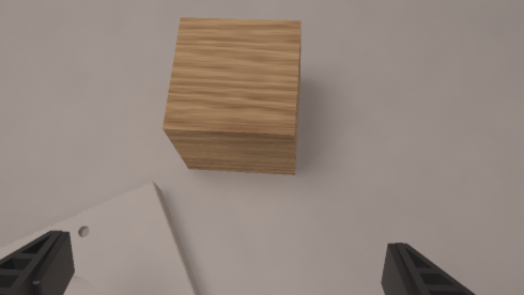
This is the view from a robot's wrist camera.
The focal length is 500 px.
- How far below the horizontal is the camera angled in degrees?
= 69
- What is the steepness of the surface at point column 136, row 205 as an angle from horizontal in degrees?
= 0
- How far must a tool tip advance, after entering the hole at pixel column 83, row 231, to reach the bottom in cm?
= 0.3
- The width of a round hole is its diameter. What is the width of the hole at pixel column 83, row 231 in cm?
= 0.4
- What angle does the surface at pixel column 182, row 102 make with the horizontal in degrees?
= 0
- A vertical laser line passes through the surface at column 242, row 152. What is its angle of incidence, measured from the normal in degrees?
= 90
